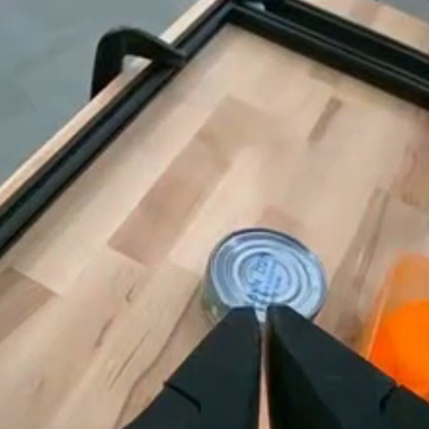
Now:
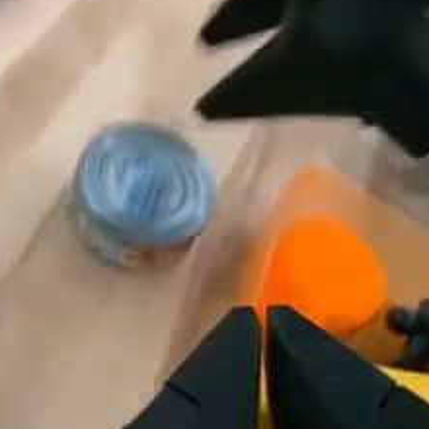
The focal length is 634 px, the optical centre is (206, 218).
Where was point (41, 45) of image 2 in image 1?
[175, 169]
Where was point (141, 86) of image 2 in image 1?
[259, 197]
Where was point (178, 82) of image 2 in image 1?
[291, 190]
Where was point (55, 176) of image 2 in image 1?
[191, 275]
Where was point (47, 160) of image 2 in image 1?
[183, 263]
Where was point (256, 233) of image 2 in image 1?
[365, 314]
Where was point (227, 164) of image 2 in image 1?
[338, 257]
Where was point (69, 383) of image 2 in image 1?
out of view
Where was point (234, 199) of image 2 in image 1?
[346, 287]
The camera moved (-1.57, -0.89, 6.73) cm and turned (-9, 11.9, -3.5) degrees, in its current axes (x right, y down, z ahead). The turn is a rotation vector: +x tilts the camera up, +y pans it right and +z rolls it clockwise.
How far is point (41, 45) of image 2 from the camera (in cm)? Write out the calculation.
In image 1: (175, 169)
Lens distortion: small
With the camera's turn undone = (175, 169) rotated by (9, -11.9, 3.5) degrees = (43, 57)
Parallax in y = 57 − 45 = 12 px
Pixels from centre = 57 − 218 = -161 px
Depth = (focal length × move down − pixels from centre × move ahead) / parallax = (634 × (-0.89) − (-161) × 6.73) / 12 = (-564.26 − (-1083.53)) / 12 = 519.27 / 12 = 43.3 cm
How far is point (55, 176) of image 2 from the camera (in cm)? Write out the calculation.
In image 1: (191, 275)
Lens distortion: small
With the camera's turn undone = (191, 275) rotated by (9, -11.9, 3.5) degrees = (56, 170)
Parallax in y = 170 − 176 = -6 px, too small to triangulate
Depth ≈ 38.2 cm
